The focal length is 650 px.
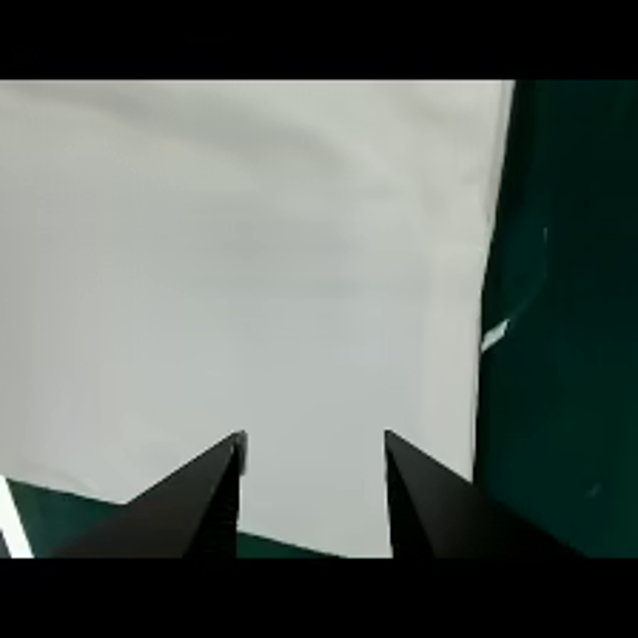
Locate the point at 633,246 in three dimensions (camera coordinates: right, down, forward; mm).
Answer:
(127, -38, 233)

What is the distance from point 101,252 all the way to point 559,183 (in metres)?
0.206

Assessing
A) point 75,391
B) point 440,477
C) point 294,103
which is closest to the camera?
point 440,477

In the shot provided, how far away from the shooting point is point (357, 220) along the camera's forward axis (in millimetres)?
270

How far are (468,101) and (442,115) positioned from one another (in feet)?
0.034

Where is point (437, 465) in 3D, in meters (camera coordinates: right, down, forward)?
(0.034, 0.024, 0.140)

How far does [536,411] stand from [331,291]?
10.0cm

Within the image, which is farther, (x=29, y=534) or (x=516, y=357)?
(x=29, y=534)

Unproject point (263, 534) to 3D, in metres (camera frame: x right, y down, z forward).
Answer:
(-0.008, 0.101, 0.365)

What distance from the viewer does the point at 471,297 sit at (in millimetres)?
264

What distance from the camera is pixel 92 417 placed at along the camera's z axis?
0.371 metres

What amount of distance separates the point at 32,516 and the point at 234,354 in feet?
0.665

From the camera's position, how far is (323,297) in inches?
11.39

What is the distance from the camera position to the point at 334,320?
292 mm

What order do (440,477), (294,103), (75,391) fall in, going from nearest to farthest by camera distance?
(440,477)
(294,103)
(75,391)

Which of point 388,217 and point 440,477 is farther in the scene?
point 388,217

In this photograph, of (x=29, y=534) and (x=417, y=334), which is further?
(x=29, y=534)

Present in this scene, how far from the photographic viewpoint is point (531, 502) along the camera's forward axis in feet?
0.971

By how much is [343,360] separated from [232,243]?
0.073 meters

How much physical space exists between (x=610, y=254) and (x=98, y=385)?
25.8 cm

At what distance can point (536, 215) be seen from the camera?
24.0 cm

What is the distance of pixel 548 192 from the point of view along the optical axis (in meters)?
0.236

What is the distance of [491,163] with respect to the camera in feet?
0.782
